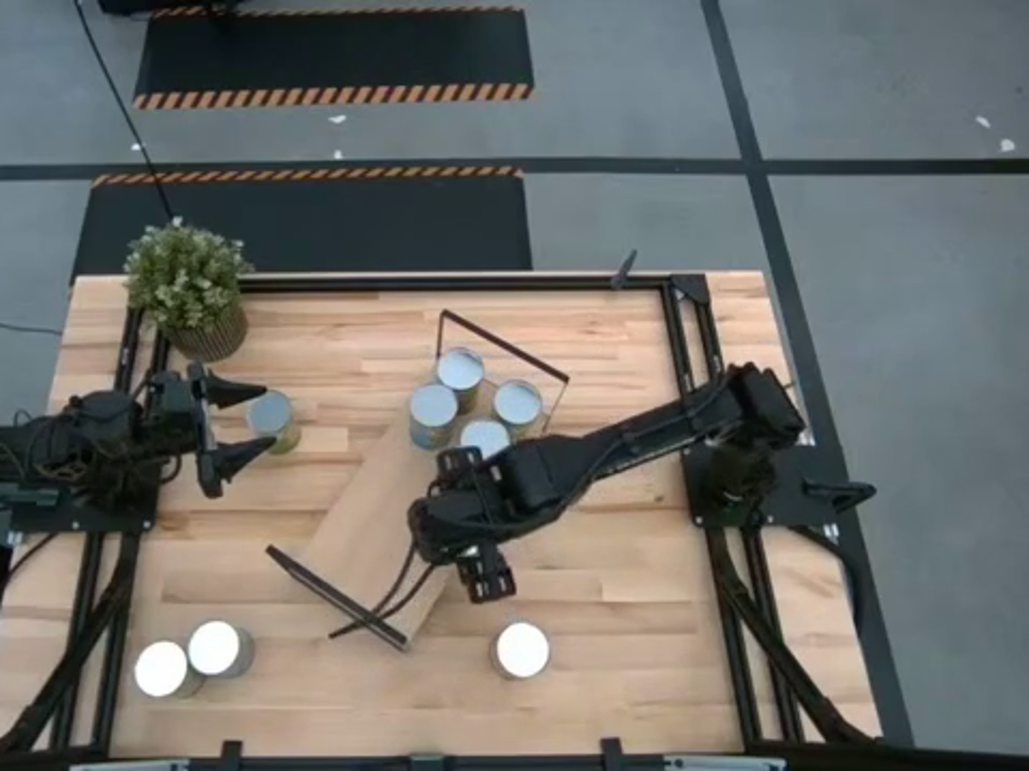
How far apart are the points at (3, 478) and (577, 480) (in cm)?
73.4
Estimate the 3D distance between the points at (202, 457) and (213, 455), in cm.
1.3
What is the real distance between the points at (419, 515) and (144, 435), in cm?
37.1
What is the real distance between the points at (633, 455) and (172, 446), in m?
0.54
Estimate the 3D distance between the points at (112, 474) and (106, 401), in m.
0.19
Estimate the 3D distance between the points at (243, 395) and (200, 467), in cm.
13.8
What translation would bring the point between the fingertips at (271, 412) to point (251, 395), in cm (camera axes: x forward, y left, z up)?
2.5, 3.1, 2.2
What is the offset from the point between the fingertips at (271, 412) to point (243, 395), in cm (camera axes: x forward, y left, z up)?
2.3, 4.2, 2.2
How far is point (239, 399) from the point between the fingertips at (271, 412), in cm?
5.9
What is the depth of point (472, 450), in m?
0.82
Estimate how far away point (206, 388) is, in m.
0.90
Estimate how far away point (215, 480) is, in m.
0.80
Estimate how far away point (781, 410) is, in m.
0.67
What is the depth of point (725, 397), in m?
0.64
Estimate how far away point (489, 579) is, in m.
0.77
